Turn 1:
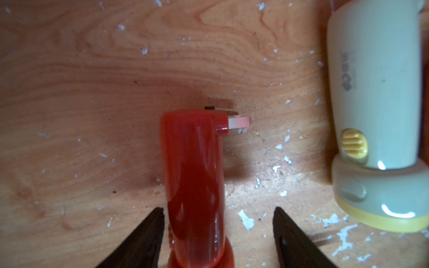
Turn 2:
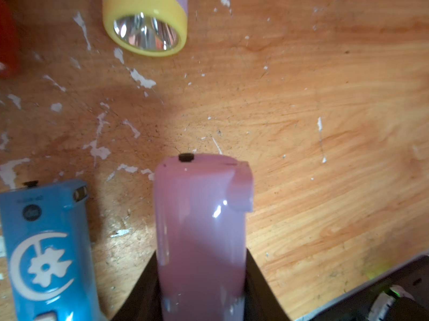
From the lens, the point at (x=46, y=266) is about 3.5in away.
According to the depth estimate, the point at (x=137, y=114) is 4.9in from the camera.
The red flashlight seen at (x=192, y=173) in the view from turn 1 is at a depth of 3.0in.
